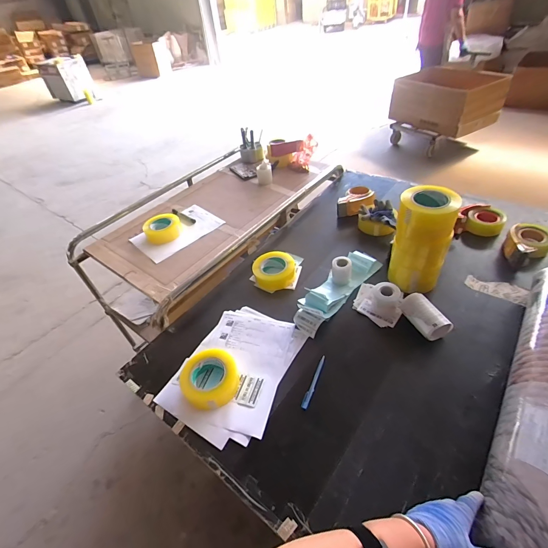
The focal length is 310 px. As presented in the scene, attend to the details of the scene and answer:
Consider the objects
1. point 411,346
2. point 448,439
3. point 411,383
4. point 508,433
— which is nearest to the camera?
point 508,433

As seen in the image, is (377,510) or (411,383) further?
(411,383)

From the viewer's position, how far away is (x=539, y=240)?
933 mm

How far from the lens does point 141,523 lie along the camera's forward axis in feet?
4.308

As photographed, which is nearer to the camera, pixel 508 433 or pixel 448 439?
pixel 508 433

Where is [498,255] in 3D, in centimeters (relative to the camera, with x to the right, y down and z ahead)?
(69.3, -5.7, 95.6)

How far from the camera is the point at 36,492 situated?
1459 mm

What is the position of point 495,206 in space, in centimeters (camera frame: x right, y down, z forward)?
(85.5, -26.2, 119.5)

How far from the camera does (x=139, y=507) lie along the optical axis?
1.354 meters

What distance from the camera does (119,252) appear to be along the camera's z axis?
1126mm

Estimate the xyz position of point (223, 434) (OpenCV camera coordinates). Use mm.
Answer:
(-106, 337, 649)

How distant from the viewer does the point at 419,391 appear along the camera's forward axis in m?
0.655

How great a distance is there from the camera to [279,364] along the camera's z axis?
748 mm

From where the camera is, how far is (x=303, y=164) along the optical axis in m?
1.535

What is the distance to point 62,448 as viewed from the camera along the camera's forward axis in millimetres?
1630

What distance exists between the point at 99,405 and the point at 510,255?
211.9 centimetres

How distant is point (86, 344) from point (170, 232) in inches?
52.68

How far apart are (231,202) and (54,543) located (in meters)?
1.622

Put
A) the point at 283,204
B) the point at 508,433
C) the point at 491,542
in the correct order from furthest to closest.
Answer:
1. the point at 283,204
2. the point at 508,433
3. the point at 491,542

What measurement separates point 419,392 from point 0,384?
8.039 ft

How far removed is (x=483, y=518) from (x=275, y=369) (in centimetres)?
43.6

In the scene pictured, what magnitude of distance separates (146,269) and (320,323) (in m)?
0.617

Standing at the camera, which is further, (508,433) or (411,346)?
(411,346)
